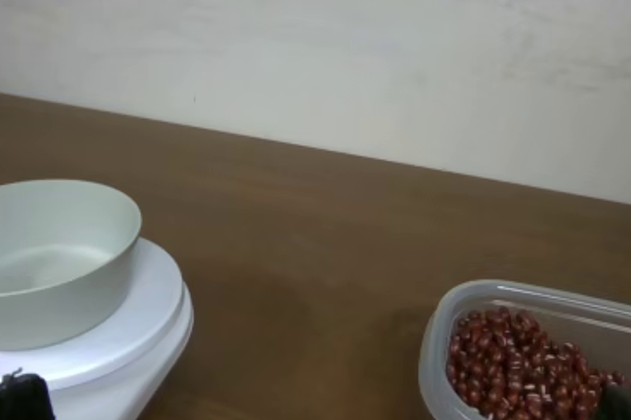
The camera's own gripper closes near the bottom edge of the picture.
depth from camera for the white scale at (x=105, y=367)
[A] 16.5 inches [B] 5.4 inches [C] 11.4 inches [D] 7.8 inches
C
how far is the hand from the white bowl at (x=14, y=256) at the finger tips
[A] 7.0 inches [B] 22.9 inches [C] 12.7 inches [D] 41.3 inches
C
Estimate the left/right move needed to align the gripper with the white scale at (x=105, y=367).
[A] 4.6 inches right [B] 4.6 inches left
B
